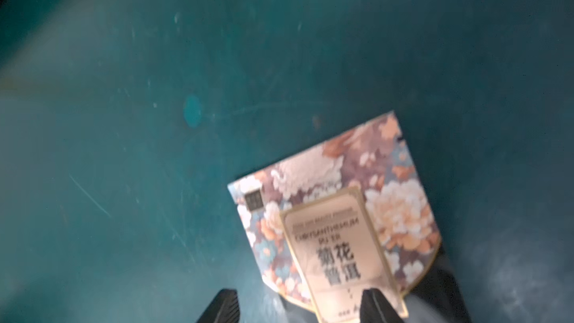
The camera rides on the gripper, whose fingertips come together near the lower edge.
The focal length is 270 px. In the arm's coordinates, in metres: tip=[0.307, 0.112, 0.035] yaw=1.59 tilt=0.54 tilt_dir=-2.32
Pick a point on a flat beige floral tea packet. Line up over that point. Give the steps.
Flat beige floral tea packet: pixel (336, 220)
Going straight down, the gripper lands at: (314, 273)
Error right in the picture ≈ 0.009 m
Error up in the picture ≈ 0.024 m
Picture right, in the arm's axes = (cos(yaw), sin(yaw)) = (cos(1.59), sin(1.59)) = (-0.019, 1.000)
Picture up, in the arm's axes = (-sin(yaw), cos(yaw)) = (-1.000, -0.019)
Move = error right · picture right + error up · picture up = 0.009 · (-0.019, 1.000) + 0.024 · (-1.000, -0.019) = (-0.024, 0.009) m
New position = tip + move = (0.307, 0.112) + (-0.024, 0.009) = (0.283, 0.121) m
Length of the move = √((-0.024)² + 0.009²) = 0.026 m
Lined up already (within 0.02 m)? 0.026 ≥ 0.02, so no
